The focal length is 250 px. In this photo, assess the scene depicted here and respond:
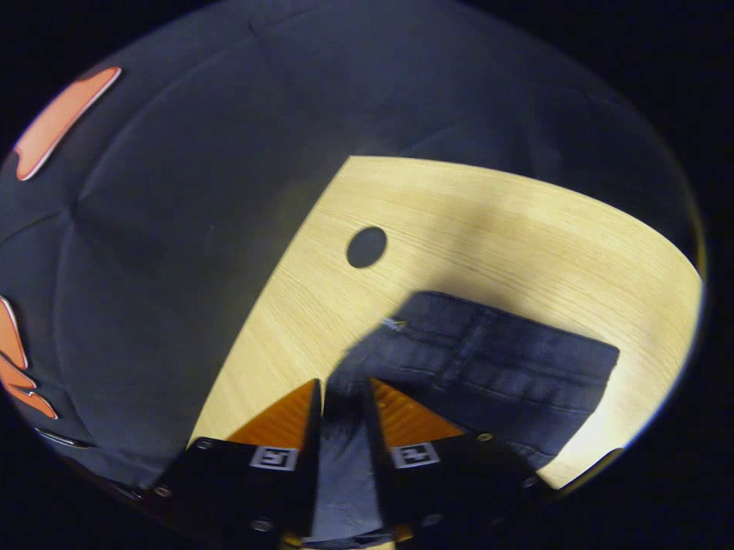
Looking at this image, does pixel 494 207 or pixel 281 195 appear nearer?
pixel 494 207

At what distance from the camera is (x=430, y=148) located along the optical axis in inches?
13.92

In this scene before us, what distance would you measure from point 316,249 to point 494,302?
199 mm

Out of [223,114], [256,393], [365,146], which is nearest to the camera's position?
[223,114]

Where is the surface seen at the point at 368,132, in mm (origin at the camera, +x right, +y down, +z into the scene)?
(10, -231, 297)

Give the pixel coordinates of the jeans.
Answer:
(501, 374)

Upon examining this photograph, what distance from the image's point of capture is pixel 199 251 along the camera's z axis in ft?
0.693

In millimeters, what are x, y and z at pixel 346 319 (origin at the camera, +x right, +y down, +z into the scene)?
(-18, 46, 217)

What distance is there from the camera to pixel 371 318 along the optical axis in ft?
0.664

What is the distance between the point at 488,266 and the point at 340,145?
259 mm

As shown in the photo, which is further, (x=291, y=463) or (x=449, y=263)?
(x=449, y=263)

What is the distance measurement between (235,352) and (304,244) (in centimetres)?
20.8

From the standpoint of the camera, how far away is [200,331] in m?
0.253

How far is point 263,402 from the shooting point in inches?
9.37

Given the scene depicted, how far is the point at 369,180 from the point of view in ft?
0.885

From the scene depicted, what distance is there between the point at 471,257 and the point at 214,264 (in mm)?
253

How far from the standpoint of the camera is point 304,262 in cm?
28.0

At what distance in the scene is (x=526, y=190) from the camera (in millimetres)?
156
